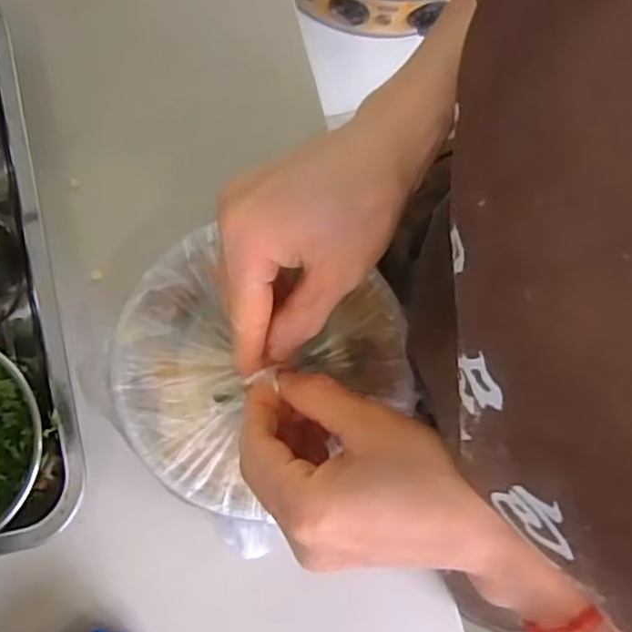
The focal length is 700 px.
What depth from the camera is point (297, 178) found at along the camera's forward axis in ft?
0.905

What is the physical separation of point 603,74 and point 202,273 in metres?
0.212

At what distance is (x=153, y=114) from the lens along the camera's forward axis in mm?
519

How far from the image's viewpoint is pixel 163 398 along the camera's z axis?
34.3cm

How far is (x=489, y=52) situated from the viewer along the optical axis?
22.2cm

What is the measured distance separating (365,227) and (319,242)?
0.063ft

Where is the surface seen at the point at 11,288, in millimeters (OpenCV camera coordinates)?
(-218, -20, 477)

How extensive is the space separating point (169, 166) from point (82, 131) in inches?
2.75

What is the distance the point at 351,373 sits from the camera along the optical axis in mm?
351

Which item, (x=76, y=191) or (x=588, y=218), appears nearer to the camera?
(x=588, y=218)

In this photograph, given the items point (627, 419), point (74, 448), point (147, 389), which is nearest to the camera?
point (627, 419)

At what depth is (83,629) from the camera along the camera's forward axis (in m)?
0.456

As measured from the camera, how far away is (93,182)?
501 mm

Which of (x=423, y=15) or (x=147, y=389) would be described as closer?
(x=147, y=389)

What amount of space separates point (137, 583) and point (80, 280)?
20.9 centimetres

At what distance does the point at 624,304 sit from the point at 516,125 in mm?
59

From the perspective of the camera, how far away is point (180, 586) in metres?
0.479

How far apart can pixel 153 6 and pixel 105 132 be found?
104 mm

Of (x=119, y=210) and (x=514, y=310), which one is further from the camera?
(x=119, y=210)

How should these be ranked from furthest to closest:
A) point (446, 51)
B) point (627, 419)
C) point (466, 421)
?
point (446, 51)
point (466, 421)
point (627, 419)

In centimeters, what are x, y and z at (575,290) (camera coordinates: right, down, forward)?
(6.7, -0.7, 19.2)

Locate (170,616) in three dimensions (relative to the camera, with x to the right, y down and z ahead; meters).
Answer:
(-0.099, 0.199, 0.472)

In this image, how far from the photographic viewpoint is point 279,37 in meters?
0.530
